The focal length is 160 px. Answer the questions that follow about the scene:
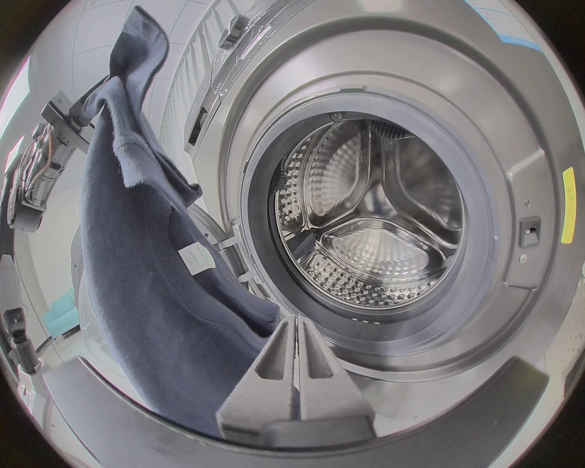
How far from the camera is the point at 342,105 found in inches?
4.14

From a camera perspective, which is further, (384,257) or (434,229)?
(384,257)

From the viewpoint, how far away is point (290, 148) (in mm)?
212

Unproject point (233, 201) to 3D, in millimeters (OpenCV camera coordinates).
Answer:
(-109, -57, 276)

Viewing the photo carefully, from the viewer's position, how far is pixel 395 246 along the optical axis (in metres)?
0.387

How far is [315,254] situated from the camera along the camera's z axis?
518 millimetres

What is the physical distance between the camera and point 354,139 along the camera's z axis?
366 mm

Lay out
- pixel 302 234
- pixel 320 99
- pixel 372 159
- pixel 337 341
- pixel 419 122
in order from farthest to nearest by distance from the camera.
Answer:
pixel 302 234
pixel 372 159
pixel 337 341
pixel 320 99
pixel 419 122

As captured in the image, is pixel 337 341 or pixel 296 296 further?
pixel 296 296

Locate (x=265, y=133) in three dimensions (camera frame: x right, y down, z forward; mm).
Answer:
(-33, -117, 168)

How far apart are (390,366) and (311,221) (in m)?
0.459

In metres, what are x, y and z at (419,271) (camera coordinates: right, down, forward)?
(0.342, 0.104, 0.353)

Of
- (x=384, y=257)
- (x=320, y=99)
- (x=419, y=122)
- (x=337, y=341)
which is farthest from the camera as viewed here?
(x=384, y=257)

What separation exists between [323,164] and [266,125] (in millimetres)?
334

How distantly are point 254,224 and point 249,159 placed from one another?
111mm

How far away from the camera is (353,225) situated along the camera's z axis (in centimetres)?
44.8

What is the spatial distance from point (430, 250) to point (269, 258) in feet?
1.297

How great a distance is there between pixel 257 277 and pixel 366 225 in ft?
1.049

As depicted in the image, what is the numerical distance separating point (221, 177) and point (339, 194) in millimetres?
322

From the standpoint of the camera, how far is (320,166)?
0.470 metres

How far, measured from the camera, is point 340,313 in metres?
0.265

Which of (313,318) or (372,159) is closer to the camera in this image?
(313,318)

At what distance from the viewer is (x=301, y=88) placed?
0.123 meters
